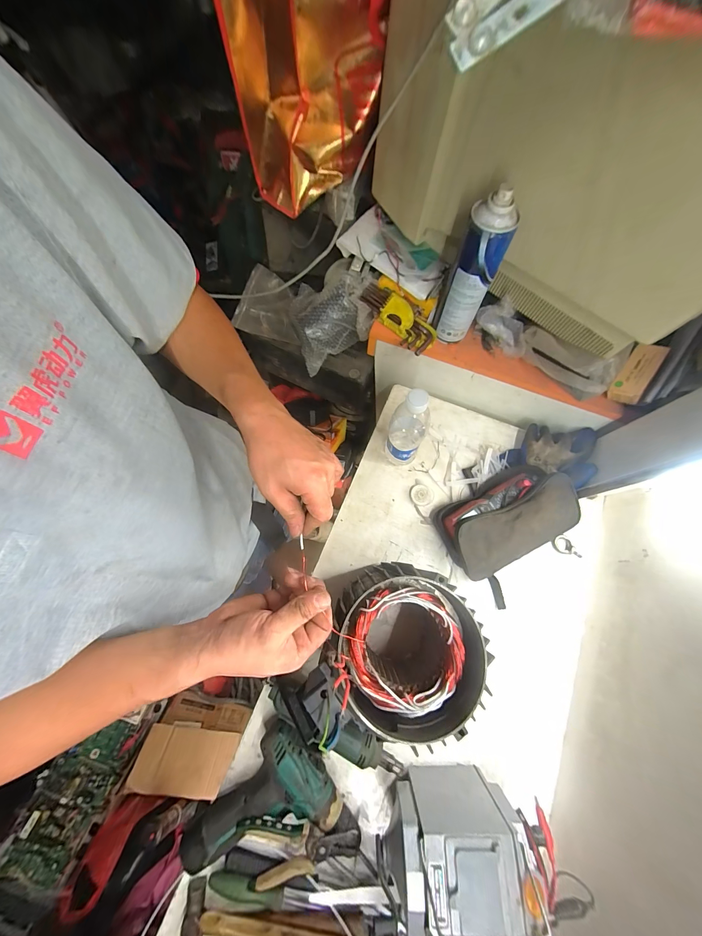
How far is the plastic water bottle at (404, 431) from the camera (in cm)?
51.4
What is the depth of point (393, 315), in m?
0.555
